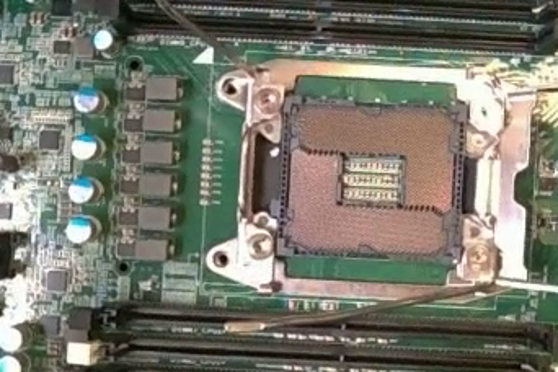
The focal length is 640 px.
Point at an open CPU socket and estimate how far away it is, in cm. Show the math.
Pixel: (366, 170)
Edges: (480, 285), (486, 70)
Size in pixels = √((486 - 480)² + (285 - 70)²) = 215 px
Actual size ≈ 7.0 cm
Distance = focal length × actual size / size in pixels = 640 × 7.0 / 215 = 20.8 cm
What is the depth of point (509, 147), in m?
0.200
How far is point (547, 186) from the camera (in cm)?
21.0
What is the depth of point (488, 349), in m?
0.208
